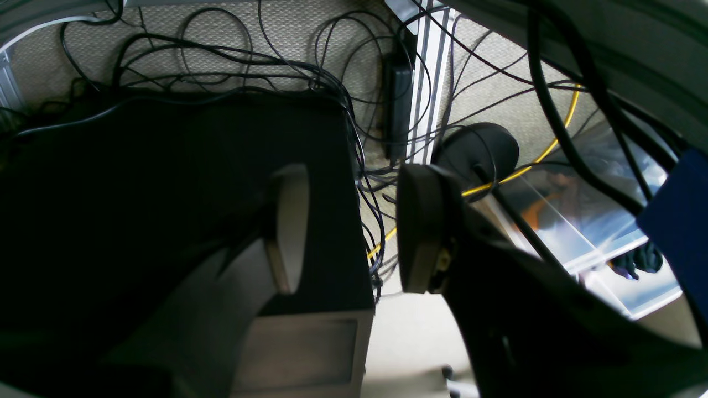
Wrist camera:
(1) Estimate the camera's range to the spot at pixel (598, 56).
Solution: 0.185 metres
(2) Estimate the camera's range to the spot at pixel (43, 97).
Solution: 0.574 metres
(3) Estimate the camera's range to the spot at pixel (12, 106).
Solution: 0.560 metres
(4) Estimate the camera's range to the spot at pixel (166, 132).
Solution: 0.466 metres
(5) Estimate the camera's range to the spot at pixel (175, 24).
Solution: 0.517 metres
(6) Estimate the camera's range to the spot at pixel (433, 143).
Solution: 0.712 metres
